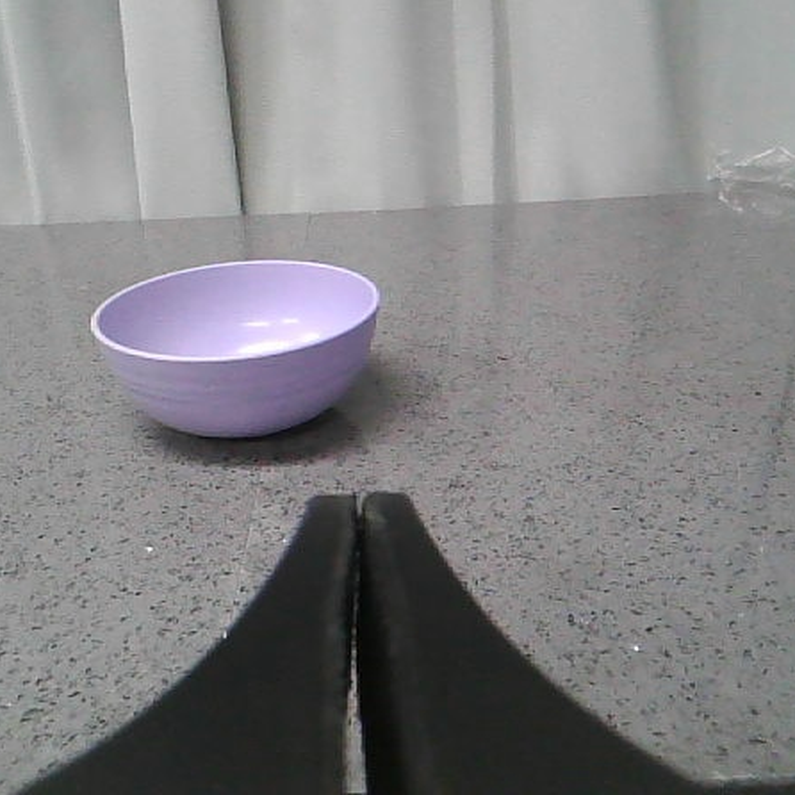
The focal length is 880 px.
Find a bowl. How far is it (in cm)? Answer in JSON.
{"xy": [245, 321], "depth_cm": 47.4}
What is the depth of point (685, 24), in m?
0.786
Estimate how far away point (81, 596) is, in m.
0.310
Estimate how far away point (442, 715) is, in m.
0.069
